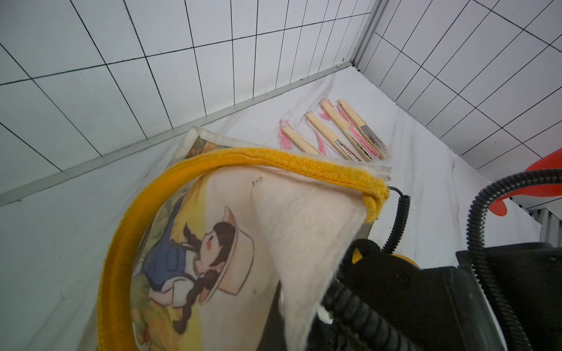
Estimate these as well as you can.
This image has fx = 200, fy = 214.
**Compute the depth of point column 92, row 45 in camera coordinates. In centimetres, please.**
26.0 centimetres.

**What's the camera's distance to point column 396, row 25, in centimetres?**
61.2 centimetres.

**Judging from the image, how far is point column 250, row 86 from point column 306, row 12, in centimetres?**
20.3 centimetres.

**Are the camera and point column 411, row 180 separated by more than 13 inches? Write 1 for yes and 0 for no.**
1

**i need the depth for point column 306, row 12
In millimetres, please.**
458 millimetres.

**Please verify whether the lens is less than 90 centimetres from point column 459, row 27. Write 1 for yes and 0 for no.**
1

